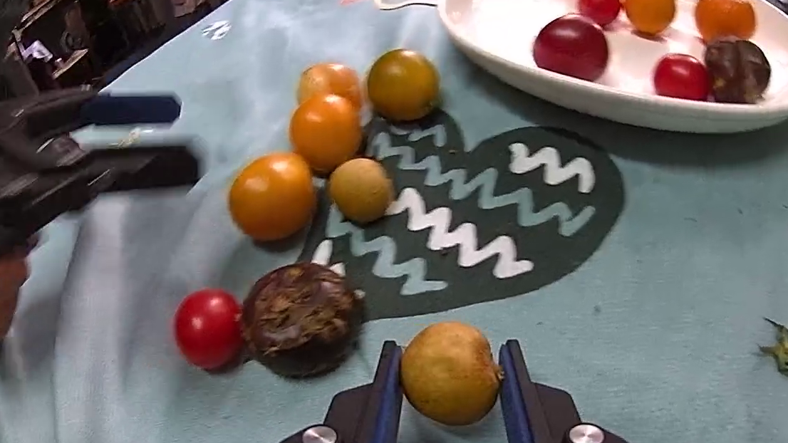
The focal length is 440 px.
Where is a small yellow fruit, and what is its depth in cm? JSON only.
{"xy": [451, 380], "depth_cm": 10.5}
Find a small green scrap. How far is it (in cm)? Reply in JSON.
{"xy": [780, 348], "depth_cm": 11.8}
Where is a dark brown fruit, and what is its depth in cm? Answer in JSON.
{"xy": [301, 319], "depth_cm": 13.4}
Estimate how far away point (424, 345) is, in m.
0.111
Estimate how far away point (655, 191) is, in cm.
17.3
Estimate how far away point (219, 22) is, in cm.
38.5
